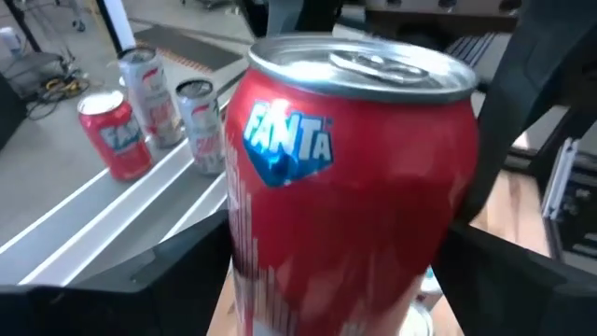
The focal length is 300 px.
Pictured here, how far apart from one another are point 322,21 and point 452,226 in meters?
0.095

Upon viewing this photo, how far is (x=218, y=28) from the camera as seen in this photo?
3.550m

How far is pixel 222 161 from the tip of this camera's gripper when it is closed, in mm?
436

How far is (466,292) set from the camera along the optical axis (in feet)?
0.269

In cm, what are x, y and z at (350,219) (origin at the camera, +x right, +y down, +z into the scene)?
(1.0, 1.0, 6.2)

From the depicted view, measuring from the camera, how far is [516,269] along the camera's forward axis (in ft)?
0.215

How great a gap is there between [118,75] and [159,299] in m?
3.224

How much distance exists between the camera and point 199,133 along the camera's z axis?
0.460 meters

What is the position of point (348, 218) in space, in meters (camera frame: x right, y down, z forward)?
(0.010, 0.010, 0.062)

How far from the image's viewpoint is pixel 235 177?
7.1 centimetres

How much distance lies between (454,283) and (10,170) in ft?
8.414

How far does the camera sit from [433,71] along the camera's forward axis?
7.0 cm

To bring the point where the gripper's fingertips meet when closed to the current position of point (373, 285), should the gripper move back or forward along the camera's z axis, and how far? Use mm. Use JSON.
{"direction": "back", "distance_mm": 38}

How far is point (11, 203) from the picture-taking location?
5.486 feet

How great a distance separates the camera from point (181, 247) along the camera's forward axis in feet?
0.243

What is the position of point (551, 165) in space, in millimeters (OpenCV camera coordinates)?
(508, -11, 605)

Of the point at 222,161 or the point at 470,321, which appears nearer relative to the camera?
the point at 470,321

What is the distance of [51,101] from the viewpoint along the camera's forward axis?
2.394m

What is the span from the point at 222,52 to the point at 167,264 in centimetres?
333.2

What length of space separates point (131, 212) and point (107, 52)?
10.905ft

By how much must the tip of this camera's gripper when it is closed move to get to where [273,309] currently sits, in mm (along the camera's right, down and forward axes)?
(-17, 18, -30)

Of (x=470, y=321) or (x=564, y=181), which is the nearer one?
(x=470, y=321)

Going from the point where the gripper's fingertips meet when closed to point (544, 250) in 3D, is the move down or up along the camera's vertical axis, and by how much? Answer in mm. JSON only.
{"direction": "down", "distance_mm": 117}

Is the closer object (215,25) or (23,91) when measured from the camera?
(23,91)

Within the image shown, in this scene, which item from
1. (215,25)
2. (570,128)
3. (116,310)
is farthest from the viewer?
(215,25)

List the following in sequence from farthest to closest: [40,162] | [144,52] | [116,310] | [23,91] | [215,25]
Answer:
1. [215,25]
2. [23,91]
3. [40,162]
4. [144,52]
5. [116,310]
